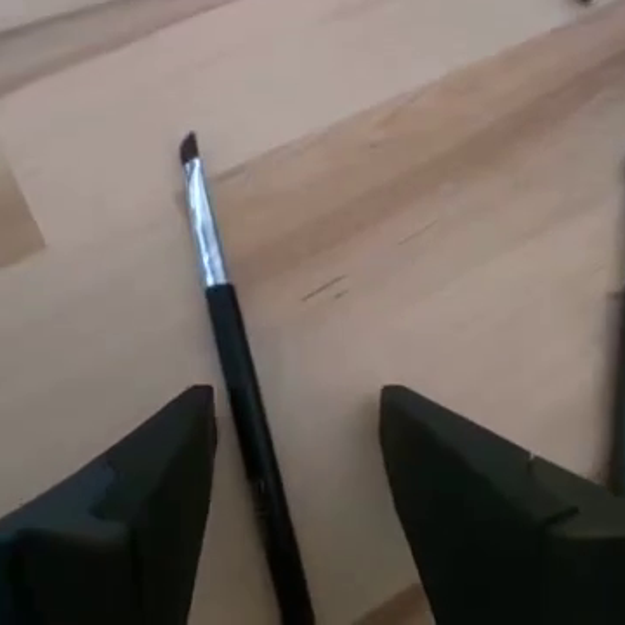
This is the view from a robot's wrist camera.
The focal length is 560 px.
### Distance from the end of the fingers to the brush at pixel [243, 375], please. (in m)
0.014 m

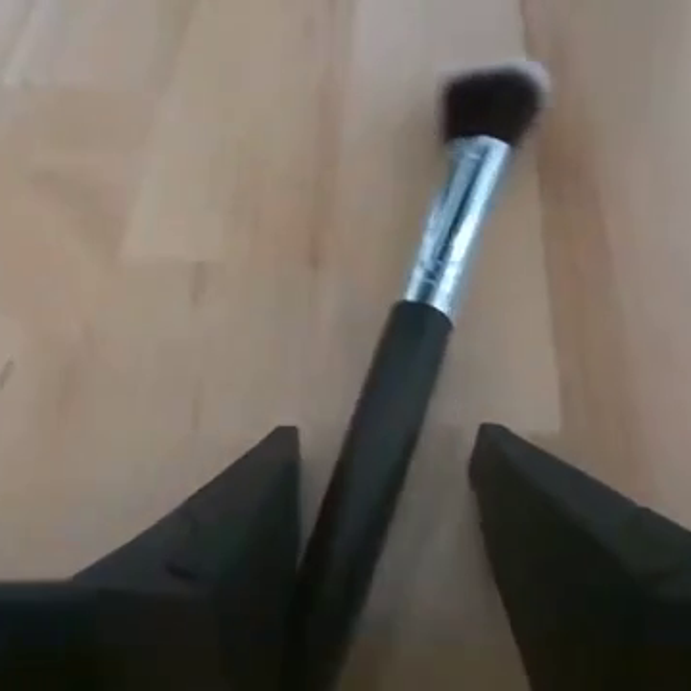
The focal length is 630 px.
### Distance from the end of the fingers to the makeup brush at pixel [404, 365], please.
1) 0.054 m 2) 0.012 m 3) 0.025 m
3) 0.025 m

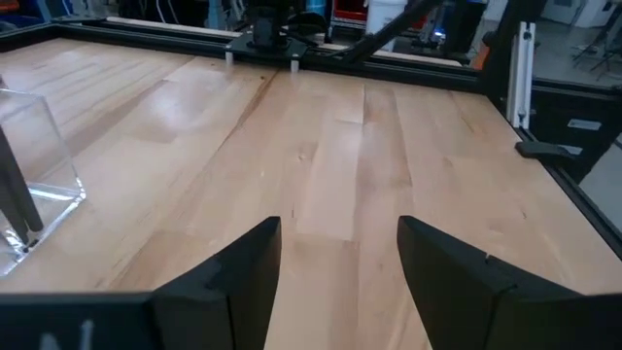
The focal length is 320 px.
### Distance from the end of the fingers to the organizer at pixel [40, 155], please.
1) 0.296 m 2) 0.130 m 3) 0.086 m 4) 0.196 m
1) 0.296 m

